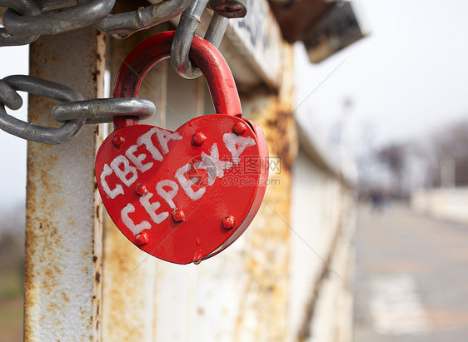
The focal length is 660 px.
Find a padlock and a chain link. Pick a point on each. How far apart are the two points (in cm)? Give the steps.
Padlock: at (182, 165), depth: about 26.9 cm
Chain link: at (103, 109), depth: about 25.4 cm
Offset across the image: about 3.6 cm
Depth offset = 26.9 - 25.4 = 1.5 cm
Distance = sqrt(offset across the image^2 + depth offset^2) = sqrt(3.6^2 + 1.5^2) = 3.9 cm
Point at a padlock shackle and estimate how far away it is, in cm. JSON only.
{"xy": [162, 52], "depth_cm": 27.2}
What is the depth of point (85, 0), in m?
0.237
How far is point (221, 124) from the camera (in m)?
0.264
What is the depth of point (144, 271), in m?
0.392
